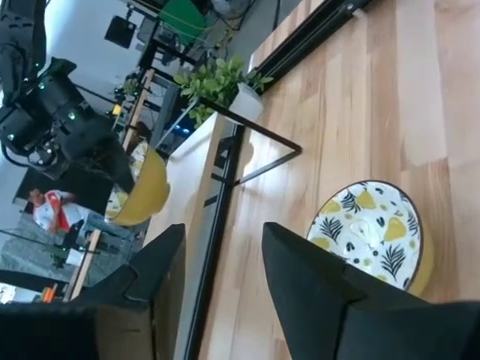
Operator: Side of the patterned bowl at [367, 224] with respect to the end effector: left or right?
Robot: Right
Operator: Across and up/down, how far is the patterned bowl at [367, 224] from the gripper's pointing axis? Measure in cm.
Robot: Right: 16.0 centimeters and down: 9.4 centimeters
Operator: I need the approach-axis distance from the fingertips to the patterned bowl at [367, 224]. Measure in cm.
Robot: 19.4 centimeters
